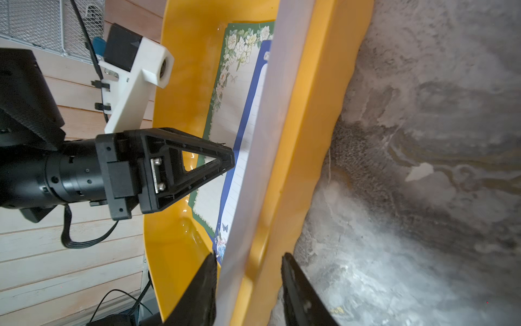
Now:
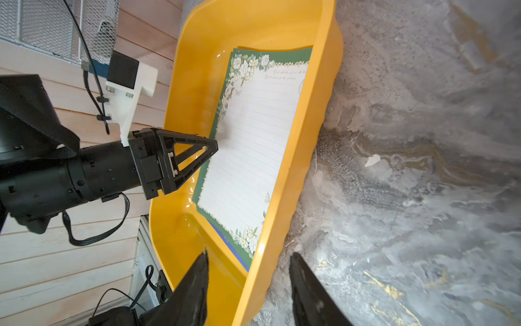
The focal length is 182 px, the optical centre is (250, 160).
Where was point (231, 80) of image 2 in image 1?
[225, 64]
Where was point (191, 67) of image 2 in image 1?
[180, 51]
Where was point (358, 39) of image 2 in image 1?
out of view
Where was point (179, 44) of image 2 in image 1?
[164, 22]
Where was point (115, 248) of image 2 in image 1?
[123, 245]
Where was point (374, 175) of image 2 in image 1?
[421, 196]
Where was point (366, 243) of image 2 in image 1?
[405, 297]
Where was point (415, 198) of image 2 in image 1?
[501, 242]
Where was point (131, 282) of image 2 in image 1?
[141, 277]
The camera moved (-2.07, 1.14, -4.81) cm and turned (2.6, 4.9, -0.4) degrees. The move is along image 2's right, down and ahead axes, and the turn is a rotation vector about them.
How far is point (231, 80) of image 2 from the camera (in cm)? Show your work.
In image 1: (225, 64)
Lens distortion: small, but non-square pixels can throw off triangulation
Depth by eye ≈ 28.9 cm
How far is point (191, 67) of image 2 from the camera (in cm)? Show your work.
In image 1: (180, 51)
Lens distortion: small, but non-square pixels can throw off triangulation
Depth by eye ≈ 29.3 cm
